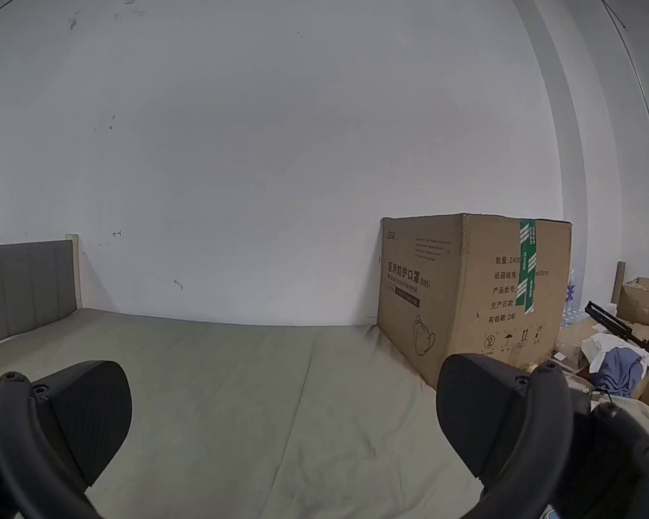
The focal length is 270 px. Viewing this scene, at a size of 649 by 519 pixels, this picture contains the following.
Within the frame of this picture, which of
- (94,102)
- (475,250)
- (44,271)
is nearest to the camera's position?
(475,250)

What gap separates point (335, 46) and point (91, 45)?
1456 mm

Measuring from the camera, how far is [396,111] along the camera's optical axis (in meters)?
1.20

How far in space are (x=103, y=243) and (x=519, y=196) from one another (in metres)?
2.30

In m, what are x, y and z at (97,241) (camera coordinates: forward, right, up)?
(1.027, -1.097, 0.061)

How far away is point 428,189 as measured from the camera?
1.27 meters

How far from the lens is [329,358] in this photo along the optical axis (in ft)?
2.98

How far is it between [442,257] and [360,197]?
56.9 cm

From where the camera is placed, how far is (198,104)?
1.04 metres

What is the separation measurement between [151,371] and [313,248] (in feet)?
2.65

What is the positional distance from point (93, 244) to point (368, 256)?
134.5 cm

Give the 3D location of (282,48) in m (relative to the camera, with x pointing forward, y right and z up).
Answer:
(1.069, -0.171, 1.031)

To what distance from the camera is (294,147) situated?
1.14 meters

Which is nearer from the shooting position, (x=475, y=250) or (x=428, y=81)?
(x=475, y=250)

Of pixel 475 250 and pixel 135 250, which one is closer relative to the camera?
pixel 475 250

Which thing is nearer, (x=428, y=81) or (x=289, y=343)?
(x=289, y=343)

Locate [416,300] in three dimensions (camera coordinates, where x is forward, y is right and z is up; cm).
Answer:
(90.9, 31.3, -14.2)

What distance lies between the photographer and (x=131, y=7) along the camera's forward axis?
860mm

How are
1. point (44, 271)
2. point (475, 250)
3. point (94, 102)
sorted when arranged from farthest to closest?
point (94, 102)
point (44, 271)
point (475, 250)

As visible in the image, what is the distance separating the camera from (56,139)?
2.941 ft

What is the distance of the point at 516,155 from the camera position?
136.1 centimetres

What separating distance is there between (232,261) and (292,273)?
0.890 ft

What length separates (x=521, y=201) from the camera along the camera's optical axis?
139.7 centimetres
